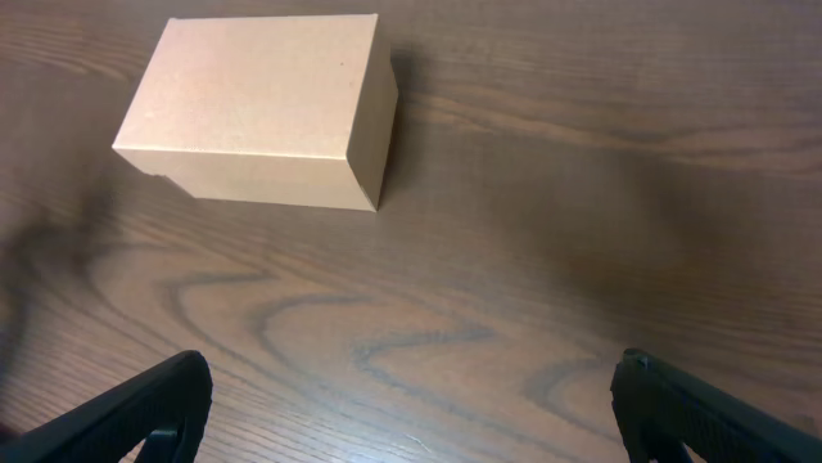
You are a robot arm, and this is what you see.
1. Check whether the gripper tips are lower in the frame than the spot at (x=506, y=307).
Yes
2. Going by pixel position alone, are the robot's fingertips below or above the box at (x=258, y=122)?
Below
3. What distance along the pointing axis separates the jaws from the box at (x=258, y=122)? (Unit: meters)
Roughly 0.238 meters
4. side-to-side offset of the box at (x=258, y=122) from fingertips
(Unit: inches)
Left: 4.4 inches
